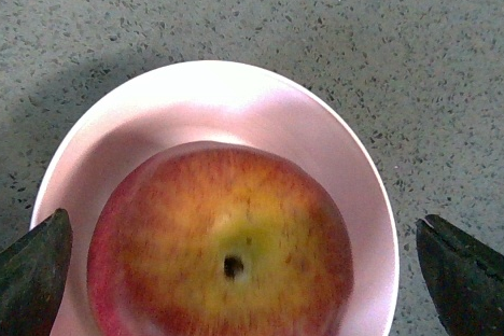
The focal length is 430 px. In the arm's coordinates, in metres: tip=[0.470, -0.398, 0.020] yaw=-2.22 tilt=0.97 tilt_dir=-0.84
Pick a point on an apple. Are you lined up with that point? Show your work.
Apple: at (223, 294)
Where the gripper would land if lowered vertically: (238, 228)
Gap right in the image ≈ -0.004 m
Gap up in the image ≈ -0.015 m
Image right, in the arm's axes = (cos(yaw), sin(yaw)) = (cos(-2.22), sin(-2.22)) = (-0.605, -0.797)
Image up, in the arm's axes = (-sin(yaw), cos(yaw)) = (0.797, -0.605)
Move = gap right · image right + gap up · image up = -0.004 · (-0.605, -0.797) + (-0.015) · (0.797, -0.605) = (-0.010, 0.012) m
Goal = tip + move = (0.470, -0.398) + (-0.010, 0.012) = (0.460, -0.386) m
Length of the move = √((-0.010)² + 0.012²) = 0.016 m
Lined up (within 0.02 m)? 0.016 < 0.02, so yes
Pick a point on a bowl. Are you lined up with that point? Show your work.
Bowl: at (212, 83)
Where the gripper would land if lowered vertically: (238, 228)
Gap right in the image ≈ 0.001 m
Gap up in the image ≈ 0.052 m
Image right, in the arm's axes = (cos(yaw), sin(yaw)) = (cos(-2.22), sin(-2.22)) = (-0.605, -0.797)
Image up, in the arm's axes = (-sin(yaw), cos(yaw)) = (0.797, -0.605)
Move = gap right · image right + gap up · image up = 0.001 · (-0.605, -0.797) + 0.052 · (0.797, -0.605) = (0.041, -0.032) m
Goal = tip + move = (0.470, -0.398) + (0.041, -0.032) = (0.511, -0.430) m
Length of the move = √(0.041² + (-0.032)²) = 0.052 m
Lined up (within 0.02 m)? 0.052 ≥ 0.02, so no
